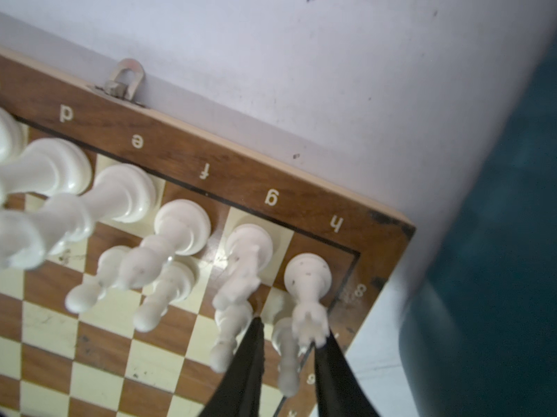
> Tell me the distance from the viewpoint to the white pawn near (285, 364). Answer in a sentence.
Relative to the camera, the white pawn near (285, 364) sits at a depth of 3.2 inches.
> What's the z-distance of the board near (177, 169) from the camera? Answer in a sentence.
By my estimate, the board near (177, 169) is 3.4 inches from the camera.
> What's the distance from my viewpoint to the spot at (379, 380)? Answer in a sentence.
The camera is separated from the spot at (379, 380) by 5.2 inches.
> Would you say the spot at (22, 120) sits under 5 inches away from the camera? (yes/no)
yes
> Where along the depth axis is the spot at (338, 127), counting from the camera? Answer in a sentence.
In this image, the depth of the spot at (338, 127) is roughly 3.6 inches.
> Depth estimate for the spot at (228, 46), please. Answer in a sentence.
Along the camera's viewing axis, the spot at (228, 46) is 3.3 inches out.
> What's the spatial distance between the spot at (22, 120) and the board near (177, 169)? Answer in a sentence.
Measured point to point, the spot at (22, 120) and the board near (177, 169) are 2.2 inches apart.
